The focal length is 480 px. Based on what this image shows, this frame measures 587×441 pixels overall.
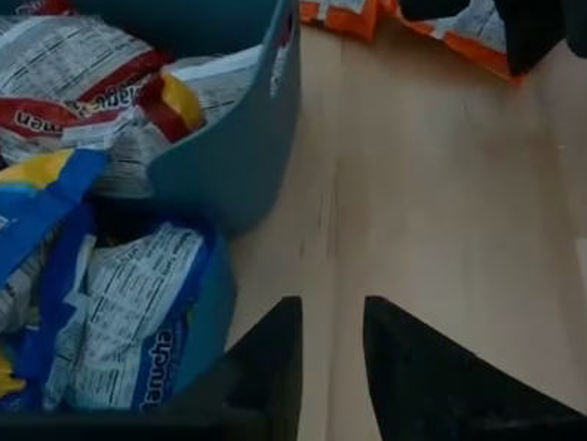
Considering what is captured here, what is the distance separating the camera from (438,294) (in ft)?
0.894

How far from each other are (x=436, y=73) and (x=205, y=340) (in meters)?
0.250

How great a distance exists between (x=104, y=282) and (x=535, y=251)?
23.7 centimetres

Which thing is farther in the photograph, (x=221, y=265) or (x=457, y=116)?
(x=457, y=116)

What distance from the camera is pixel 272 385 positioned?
6.4 centimetres

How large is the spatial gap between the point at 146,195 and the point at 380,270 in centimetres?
13.9

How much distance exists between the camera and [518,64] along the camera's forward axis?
30.6cm

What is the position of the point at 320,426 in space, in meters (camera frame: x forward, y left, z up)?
(0.246, -0.014, -0.108)

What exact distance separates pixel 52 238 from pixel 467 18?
0.922 feet

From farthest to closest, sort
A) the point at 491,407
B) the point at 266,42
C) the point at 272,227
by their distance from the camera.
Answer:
1. the point at 272,227
2. the point at 266,42
3. the point at 491,407

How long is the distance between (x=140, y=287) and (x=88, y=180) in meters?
0.057

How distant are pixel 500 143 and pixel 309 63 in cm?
15.6

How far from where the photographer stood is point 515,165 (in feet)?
1.006

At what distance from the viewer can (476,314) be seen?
0.866 ft

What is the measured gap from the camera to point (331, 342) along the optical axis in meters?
0.268

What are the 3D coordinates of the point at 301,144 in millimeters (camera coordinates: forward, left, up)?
(340, -6, 53)

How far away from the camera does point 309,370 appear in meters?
0.261

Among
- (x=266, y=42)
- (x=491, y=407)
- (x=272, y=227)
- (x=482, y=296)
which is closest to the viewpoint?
(x=491, y=407)

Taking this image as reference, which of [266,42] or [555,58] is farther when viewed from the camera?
[555,58]

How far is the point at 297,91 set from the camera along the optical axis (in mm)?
314

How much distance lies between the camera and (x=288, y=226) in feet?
1.013

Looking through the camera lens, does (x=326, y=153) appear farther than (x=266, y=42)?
Yes

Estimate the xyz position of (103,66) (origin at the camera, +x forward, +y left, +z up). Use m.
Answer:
(0.314, 0.123, 0.100)
